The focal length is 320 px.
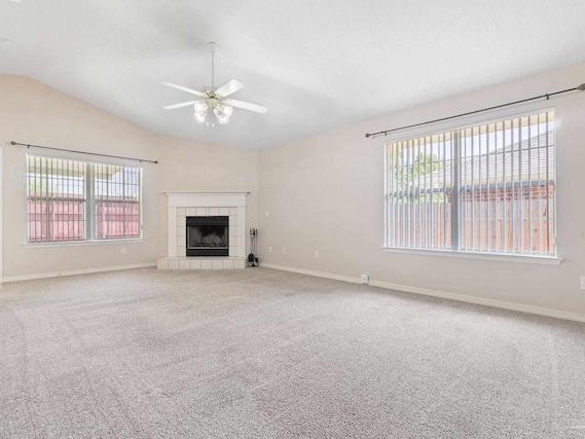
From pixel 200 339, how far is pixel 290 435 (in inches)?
53.9

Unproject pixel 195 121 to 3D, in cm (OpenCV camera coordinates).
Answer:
(-174, -175, 565)

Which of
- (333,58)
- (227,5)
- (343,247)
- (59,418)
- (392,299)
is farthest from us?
(343,247)

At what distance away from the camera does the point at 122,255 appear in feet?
20.1

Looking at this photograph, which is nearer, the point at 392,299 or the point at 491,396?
the point at 491,396

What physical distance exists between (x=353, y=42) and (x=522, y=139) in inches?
85.3

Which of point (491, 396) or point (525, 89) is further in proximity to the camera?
point (525, 89)

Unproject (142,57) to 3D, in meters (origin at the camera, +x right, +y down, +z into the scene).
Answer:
(-1.85, -2.00, 3.86)

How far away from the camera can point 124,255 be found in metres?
6.17

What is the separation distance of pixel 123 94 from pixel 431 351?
213 inches

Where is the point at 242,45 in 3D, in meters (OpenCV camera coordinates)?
(-0.53, -1.82, 3.31)

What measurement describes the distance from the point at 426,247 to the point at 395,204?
0.74 metres

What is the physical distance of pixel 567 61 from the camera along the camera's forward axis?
3.12 metres

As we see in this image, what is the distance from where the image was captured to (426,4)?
8.25ft

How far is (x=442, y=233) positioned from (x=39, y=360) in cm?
429

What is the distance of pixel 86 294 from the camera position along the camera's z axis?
4.11m

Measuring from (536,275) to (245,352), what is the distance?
3.11m

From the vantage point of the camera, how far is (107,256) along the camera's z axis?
5952mm

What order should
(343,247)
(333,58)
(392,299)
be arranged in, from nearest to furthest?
(333,58)
(392,299)
(343,247)

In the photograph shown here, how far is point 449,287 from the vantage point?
4.01 m

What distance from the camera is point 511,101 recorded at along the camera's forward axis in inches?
139

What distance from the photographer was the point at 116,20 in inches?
130

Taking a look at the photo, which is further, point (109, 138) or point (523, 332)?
point (109, 138)
